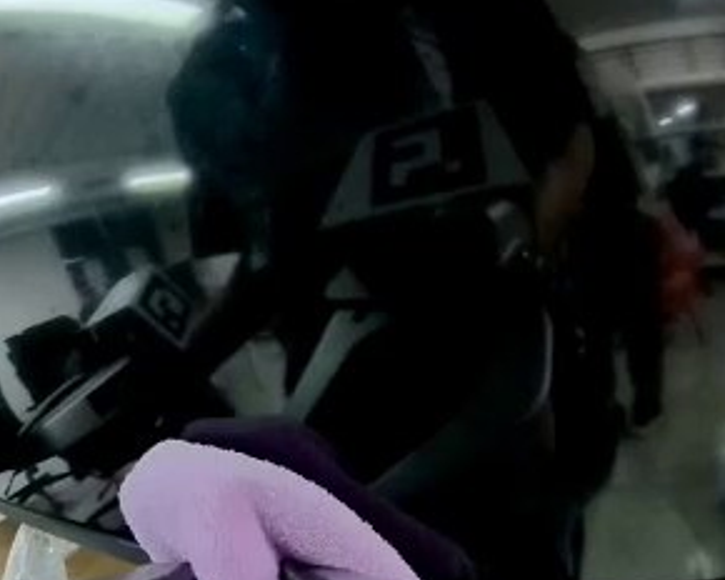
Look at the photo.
- Does the camera see the soft purple cloth at 241,546 from a shorter distance than the surface at 421,128? True or false?
= True
- What's the as-the-crow-flies distance from the soft purple cloth at 241,546 to the surface at 251,511? Use m. Leave out the unit.
= 0.010
- If you stretched a string from the surface at 421,128 straight to the surface at 376,551, how long would it be? Use m. Leave out the unit.
= 0.124
- What distance is the surface at 251,511 from the camera at? Use m. Leave out the unit.
= 0.087
- Quick one: depth of the surface at 376,551? Use m. Leave out the unit.
= 0.093
- What's the length of the vector from the surface at 313,553 to the surface at 266,488? Use m. Leave out the unit.
= 0.023
- Is the surface at 276,531 less than 0.049m out from the lens? True or false?
= False
